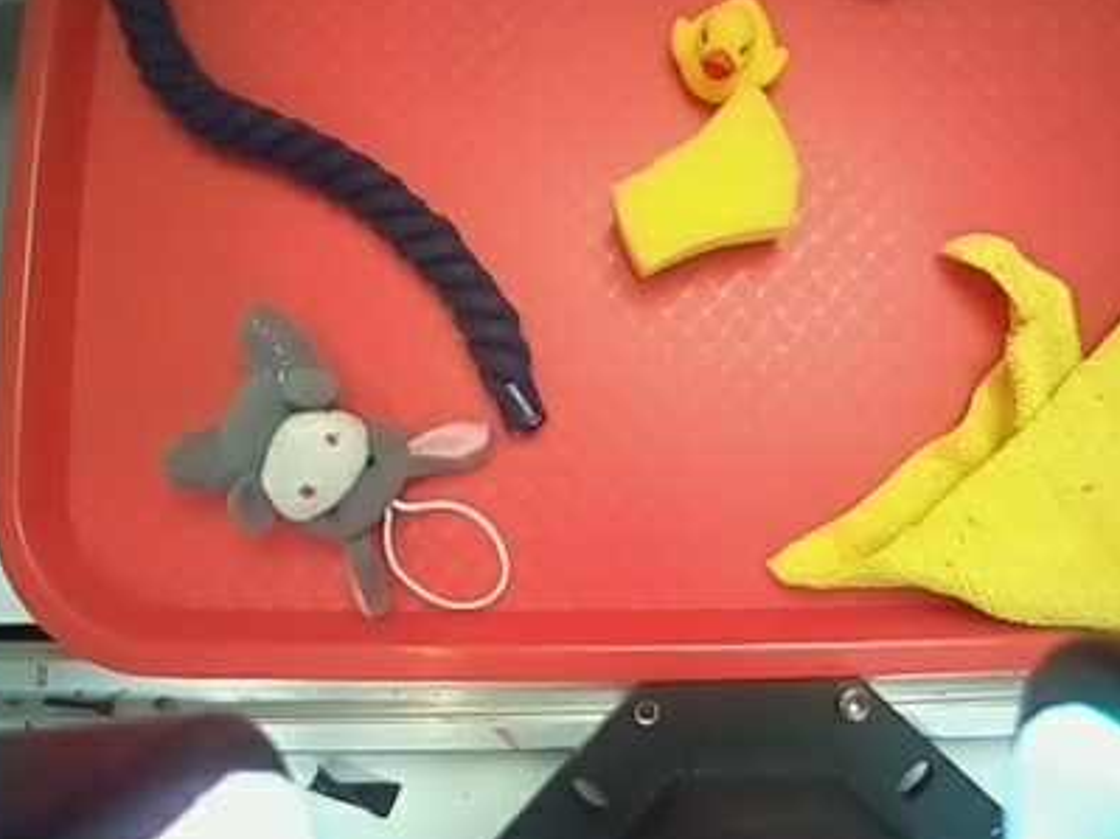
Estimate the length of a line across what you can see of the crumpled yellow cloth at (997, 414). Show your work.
Physical size ≈ 10.5 cm
Opposite edges: (966, 601), (1024, 257)
Size in pixels = √((1024 - 966)² + (601 - 257)²) = 349 px
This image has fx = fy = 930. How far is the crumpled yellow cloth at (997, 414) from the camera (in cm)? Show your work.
Depth = focal length × physical size / size in pixels = 930 × 10.5 / 349 = 28.0 cm
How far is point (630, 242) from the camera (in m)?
0.27
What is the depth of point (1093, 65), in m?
0.30
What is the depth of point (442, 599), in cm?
28.0
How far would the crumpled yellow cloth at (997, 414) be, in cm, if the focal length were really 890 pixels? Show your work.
Depth = focal length × physical size / size in pixels = 890 × 10.5 / 349 = 26.8 cm
